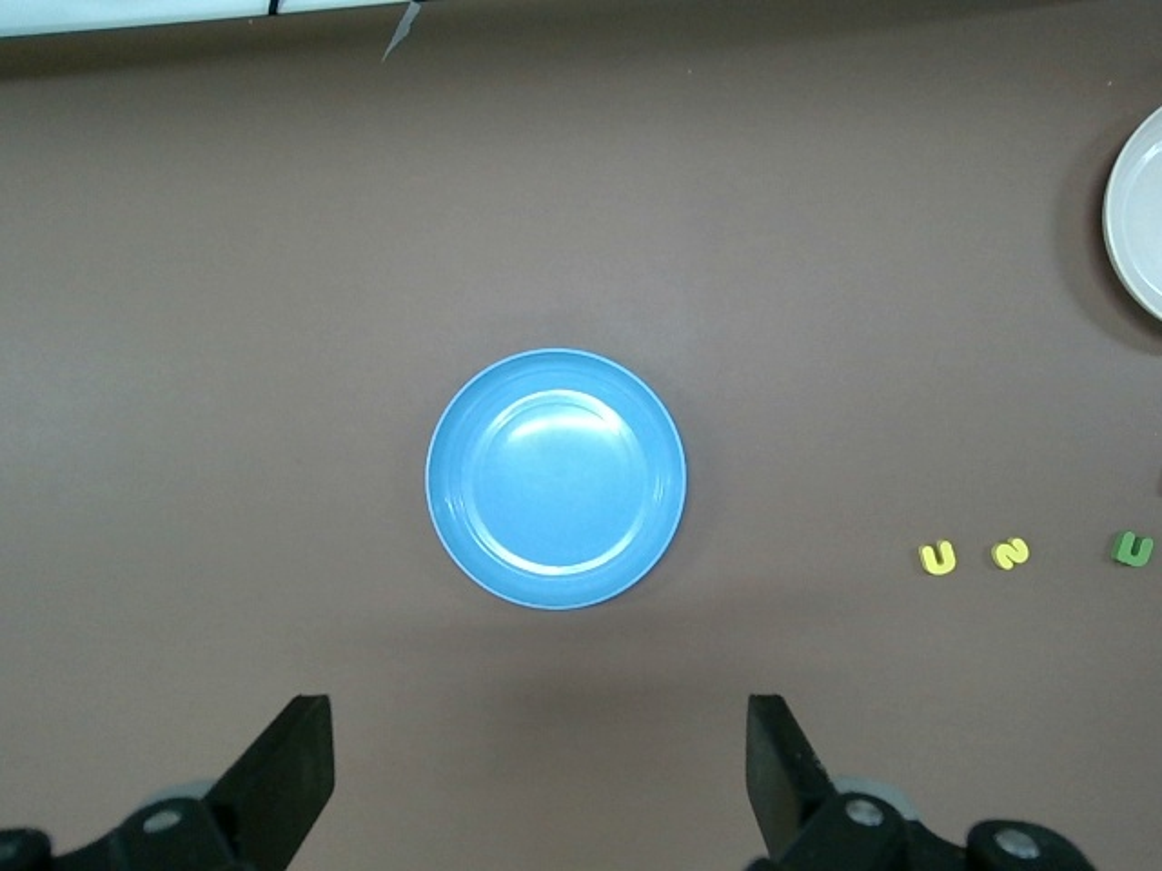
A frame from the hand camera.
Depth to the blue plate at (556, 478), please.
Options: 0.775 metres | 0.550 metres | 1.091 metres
0.550 metres
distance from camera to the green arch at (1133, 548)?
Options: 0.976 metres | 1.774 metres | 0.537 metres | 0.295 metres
0.537 metres
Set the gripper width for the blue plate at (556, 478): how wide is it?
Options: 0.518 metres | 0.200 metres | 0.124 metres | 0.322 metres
0.200 metres
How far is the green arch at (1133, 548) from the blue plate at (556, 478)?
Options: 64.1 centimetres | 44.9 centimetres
44.9 centimetres
